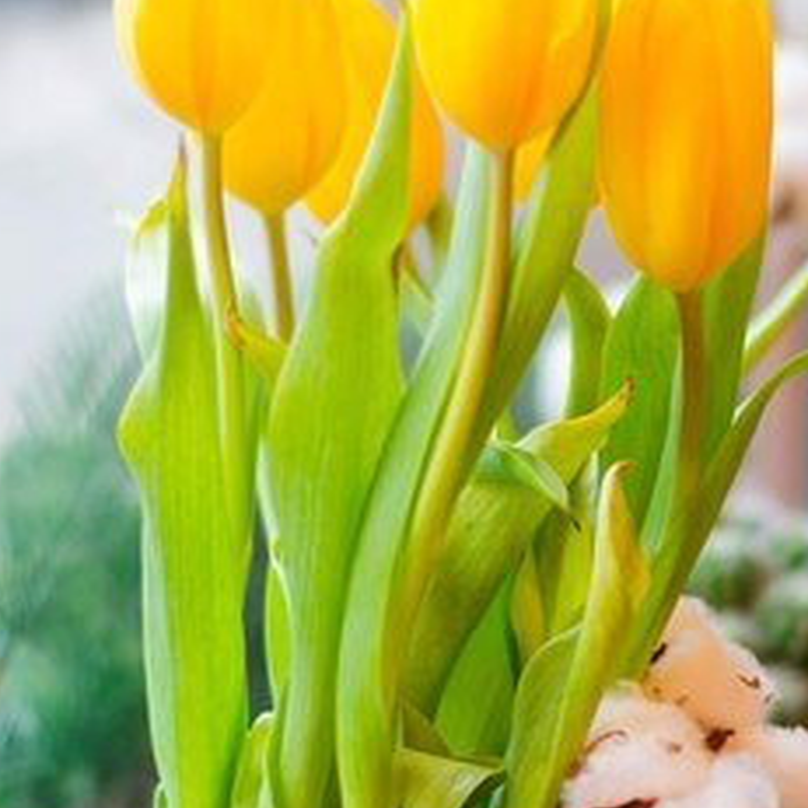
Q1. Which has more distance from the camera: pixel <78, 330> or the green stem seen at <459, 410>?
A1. Pixel <78, 330>

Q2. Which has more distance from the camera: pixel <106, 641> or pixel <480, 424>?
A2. Pixel <106, 641>

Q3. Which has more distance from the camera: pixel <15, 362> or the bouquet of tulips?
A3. Pixel <15, 362>

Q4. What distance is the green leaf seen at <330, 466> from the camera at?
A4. About 66.6cm

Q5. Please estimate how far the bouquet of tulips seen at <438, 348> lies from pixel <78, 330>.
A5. About 27.0cm

